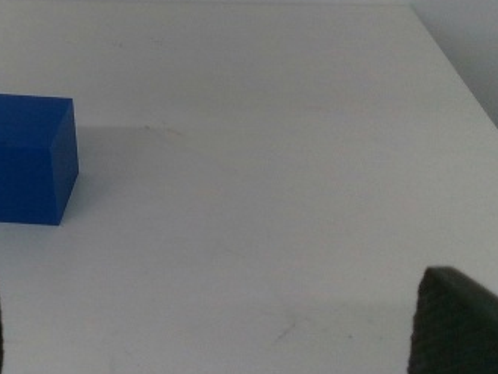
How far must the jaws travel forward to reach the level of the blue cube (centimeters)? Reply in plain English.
21.0 centimeters ahead.

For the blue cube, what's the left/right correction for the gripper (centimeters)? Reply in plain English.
Estimate: 8.5 centimeters to the left.

